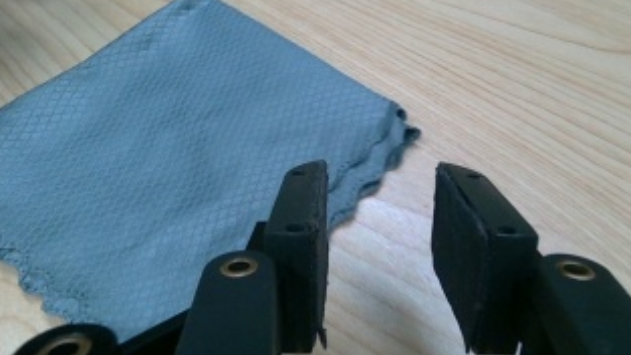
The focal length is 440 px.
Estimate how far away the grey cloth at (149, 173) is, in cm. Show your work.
Physical span ≈ 13.2 cm
Edge pixels: (2, 261), (328, 67)
Span in pixels = √((328 - 2)² + (261 - 67)²) = 379 px
Depth = focal length · physical span / span in pixels = 440 · 13.2 / 379 = 15.3 cm
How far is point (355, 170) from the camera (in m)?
0.15
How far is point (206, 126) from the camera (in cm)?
16.5
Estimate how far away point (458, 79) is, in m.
0.17
